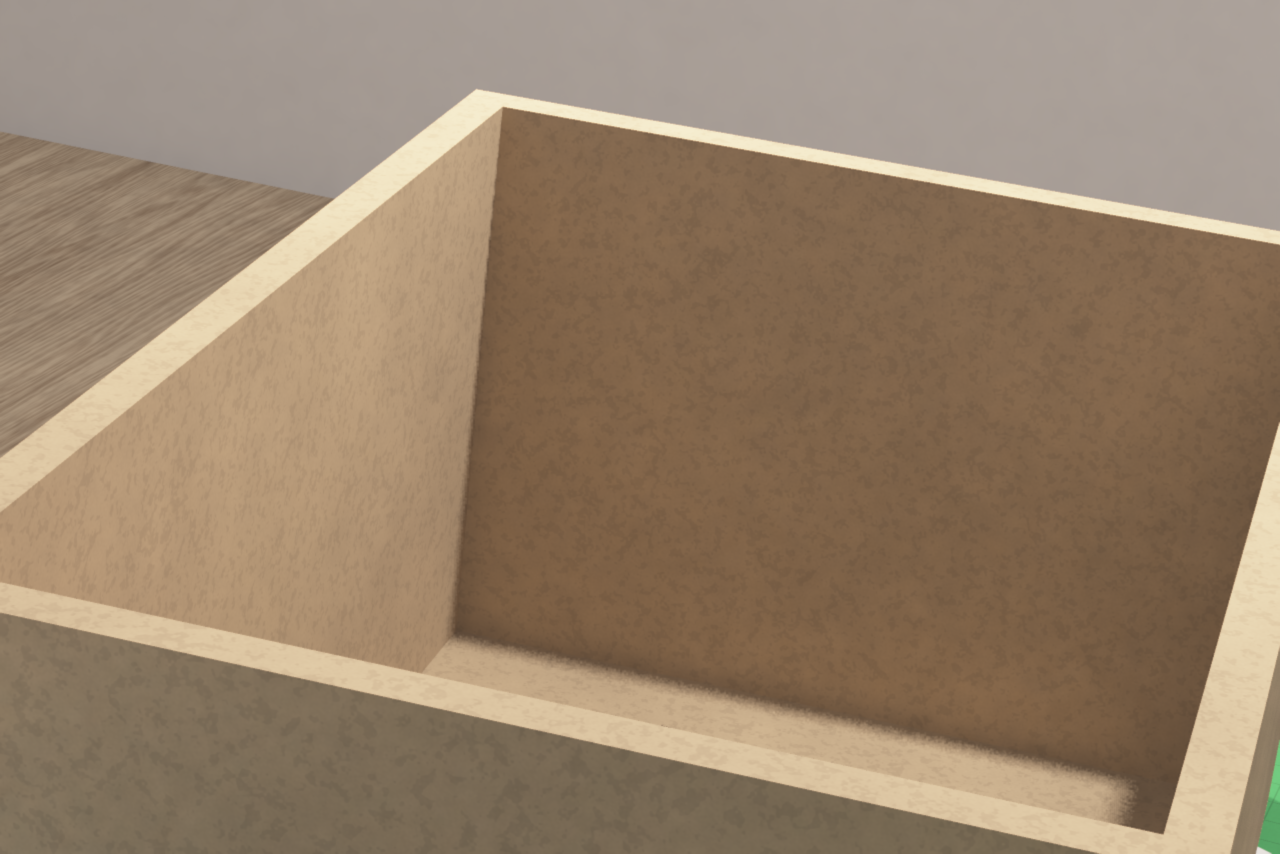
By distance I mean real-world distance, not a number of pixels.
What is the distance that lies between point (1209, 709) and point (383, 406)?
1.068 feet

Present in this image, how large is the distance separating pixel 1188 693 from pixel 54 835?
0.424 meters

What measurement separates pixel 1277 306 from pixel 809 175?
0.443 feet

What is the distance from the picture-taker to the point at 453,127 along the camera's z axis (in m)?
0.931

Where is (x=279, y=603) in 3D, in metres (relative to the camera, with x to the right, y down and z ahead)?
(-0.091, 0.045, 0.843)

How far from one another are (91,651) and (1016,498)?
0.398 metres

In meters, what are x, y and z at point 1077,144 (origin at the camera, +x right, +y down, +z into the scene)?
(0.515, -0.332, 3.910)

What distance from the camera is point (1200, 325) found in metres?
0.921

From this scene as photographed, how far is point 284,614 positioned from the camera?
84.8cm

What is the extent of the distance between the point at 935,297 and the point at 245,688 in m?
0.375

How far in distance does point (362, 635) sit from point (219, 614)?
123 millimetres

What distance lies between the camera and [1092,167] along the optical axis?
12.838 ft

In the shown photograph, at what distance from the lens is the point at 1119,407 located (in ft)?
3.068

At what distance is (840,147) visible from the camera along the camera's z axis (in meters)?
4.002

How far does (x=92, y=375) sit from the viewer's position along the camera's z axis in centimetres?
359.3

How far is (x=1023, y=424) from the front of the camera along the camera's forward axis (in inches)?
37.18

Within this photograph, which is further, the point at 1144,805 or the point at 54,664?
the point at 1144,805

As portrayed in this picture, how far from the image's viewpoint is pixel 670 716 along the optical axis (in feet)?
3.205

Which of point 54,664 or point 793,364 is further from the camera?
point 793,364

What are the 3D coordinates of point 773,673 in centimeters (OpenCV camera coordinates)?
(4.0, 7.4, 99.2)
